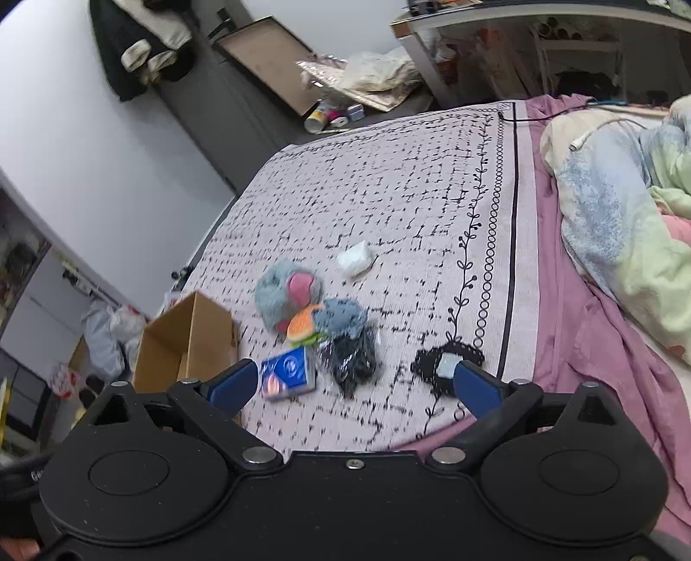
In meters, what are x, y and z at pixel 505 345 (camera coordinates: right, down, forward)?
(0.154, 0.062, 0.301)

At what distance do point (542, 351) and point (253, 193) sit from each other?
2.441 ft

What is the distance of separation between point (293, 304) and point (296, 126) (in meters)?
0.778

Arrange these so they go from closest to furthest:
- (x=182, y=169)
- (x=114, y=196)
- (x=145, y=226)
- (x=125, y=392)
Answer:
1. (x=125, y=392)
2. (x=114, y=196)
3. (x=145, y=226)
4. (x=182, y=169)

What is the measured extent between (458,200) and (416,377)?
10.39 inches

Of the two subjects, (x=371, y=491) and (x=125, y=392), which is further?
(x=125, y=392)

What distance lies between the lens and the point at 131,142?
1238 millimetres

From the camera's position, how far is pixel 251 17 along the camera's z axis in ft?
3.006

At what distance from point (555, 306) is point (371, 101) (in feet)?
2.545

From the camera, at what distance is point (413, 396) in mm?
307

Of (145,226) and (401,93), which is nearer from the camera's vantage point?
(401,93)

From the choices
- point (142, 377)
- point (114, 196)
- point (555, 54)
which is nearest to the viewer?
point (142, 377)

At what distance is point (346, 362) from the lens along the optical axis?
329 mm

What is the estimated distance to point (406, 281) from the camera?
0.386 metres

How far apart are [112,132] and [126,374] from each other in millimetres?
1267

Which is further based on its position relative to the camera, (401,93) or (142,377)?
(401,93)

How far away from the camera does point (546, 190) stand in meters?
0.380

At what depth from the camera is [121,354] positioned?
135.1 cm

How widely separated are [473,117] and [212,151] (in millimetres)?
1581

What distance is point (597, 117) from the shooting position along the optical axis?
31.6cm

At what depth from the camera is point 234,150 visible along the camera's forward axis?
1.587m

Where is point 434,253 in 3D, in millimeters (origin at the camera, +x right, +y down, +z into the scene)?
(97, -38, 388)

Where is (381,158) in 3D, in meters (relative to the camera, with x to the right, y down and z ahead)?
(0.053, -0.252, 0.611)
